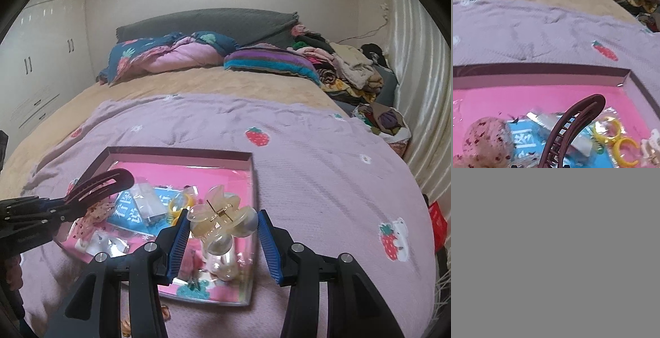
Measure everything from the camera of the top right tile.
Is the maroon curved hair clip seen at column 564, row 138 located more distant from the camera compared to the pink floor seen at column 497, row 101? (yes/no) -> No.
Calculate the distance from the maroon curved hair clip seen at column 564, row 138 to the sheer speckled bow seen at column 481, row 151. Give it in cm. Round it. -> roughly 8 cm
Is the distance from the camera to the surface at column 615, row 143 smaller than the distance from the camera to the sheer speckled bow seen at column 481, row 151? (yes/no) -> No.
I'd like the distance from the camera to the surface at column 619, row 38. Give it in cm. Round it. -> 51 cm, roughly.
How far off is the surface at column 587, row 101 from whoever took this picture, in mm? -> About 149 mm from the camera.
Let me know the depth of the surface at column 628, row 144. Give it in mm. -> Depth: 223 mm.
